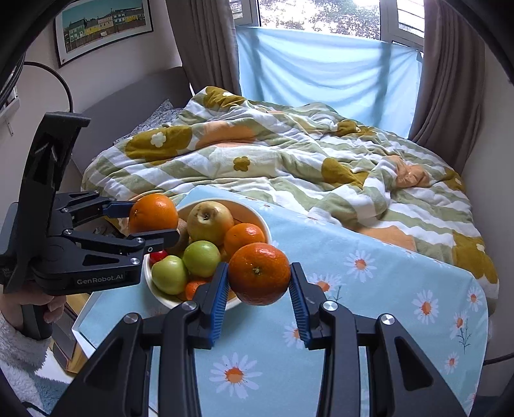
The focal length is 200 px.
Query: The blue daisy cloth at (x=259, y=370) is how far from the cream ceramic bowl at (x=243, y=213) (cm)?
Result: Roughly 23.5 cm.
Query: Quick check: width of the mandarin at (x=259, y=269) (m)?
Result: Roughly 0.037 m.
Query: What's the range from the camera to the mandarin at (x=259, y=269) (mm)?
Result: Roughly 107 mm.
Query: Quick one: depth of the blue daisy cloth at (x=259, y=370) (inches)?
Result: Roughly 7.5 in.
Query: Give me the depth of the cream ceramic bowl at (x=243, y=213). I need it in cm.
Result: Roughly 32.0 cm.
